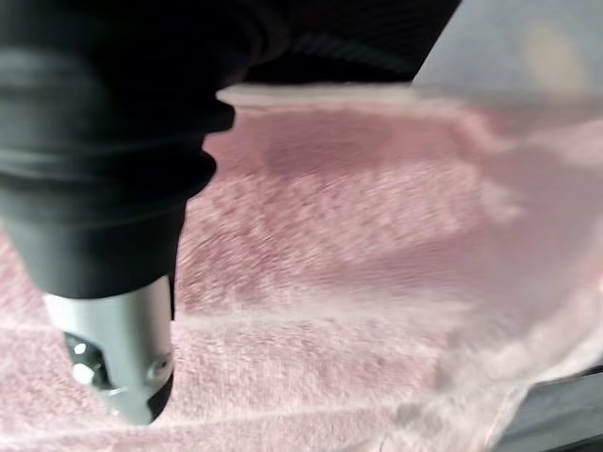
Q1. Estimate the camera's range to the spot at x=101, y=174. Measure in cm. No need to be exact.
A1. Around 6 cm.

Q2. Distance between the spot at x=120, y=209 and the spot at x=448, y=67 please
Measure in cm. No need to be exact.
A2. They're about 18 cm apart.

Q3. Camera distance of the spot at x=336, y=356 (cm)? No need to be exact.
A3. I'd say 15 cm.

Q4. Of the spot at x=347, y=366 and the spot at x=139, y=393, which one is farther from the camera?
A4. Farther: the spot at x=347, y=366

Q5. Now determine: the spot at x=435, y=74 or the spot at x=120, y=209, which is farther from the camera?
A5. The spot at x=435, y=74 is further away.

